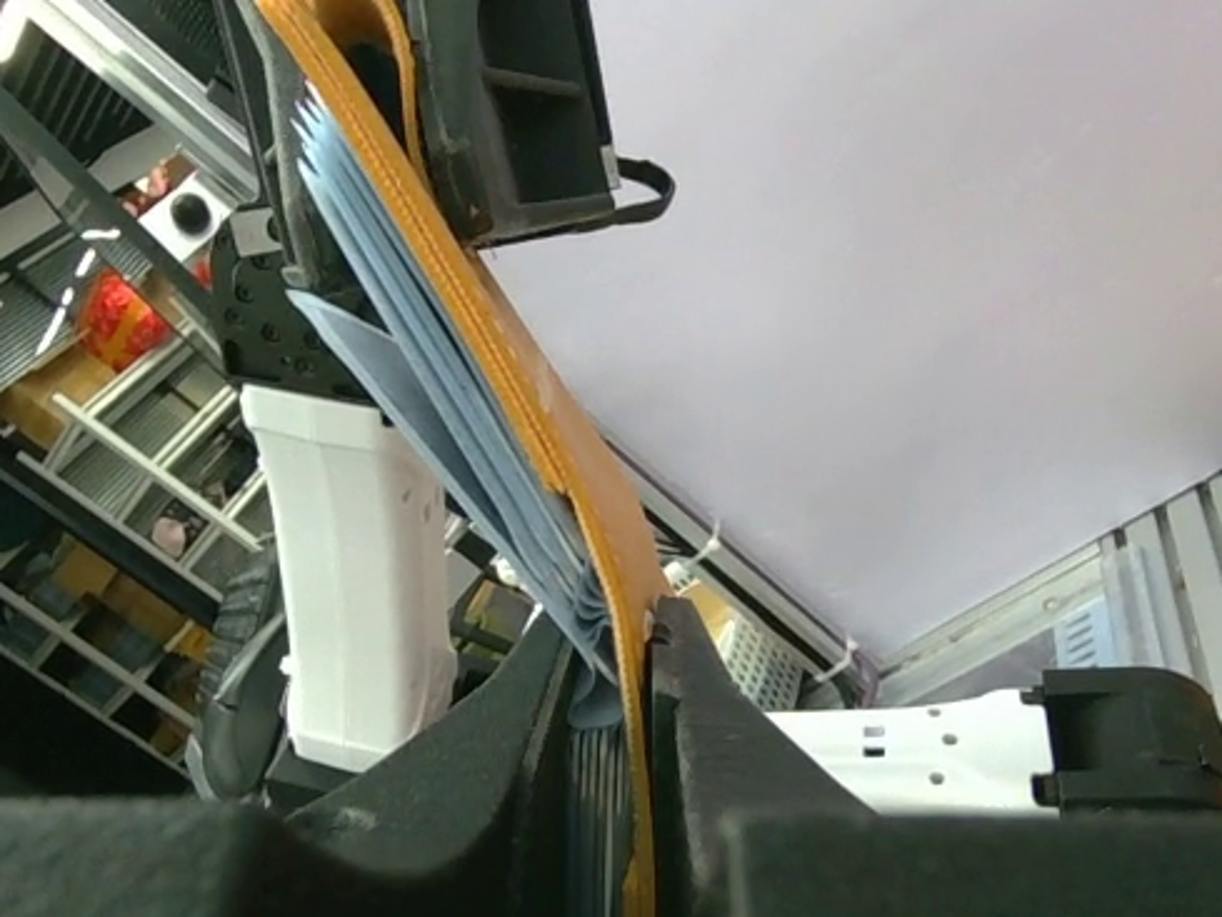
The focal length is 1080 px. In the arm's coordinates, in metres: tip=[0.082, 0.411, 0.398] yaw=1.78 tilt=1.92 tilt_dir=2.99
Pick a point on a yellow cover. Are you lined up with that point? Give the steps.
Yellow cover: pixel (346, 8)
Going straight down, the gripper lands: below the image
Offset right in the image ≈ 0.026 m
Offset up in the image ≈ 0.036 m
Image right, in the arm's axes = (cos(yaw), sin(yaw)) = (cos(1.78), sin(1.78)) = (-0.208, 0.978)
Image up, in the arm's axes = (-sin(yaw), cos(yaw)) = (-0.978, -0.208)
Move = offset right × image right + offset up × image up = 0.026 × (-0.208, 0.978) + 0.036 × (-0.978, -0.208) = (-0.041, 0.018) m
Goal = tip + move = (0.082, 0.411) + (-0.041, 0.018) = (0.041, 0.429) m
Length of the move = √((-0.041)² + 0.018²) = 0.045 m
Lined up (within 0.02 m)? 0.045 ≥ 0.02, so no
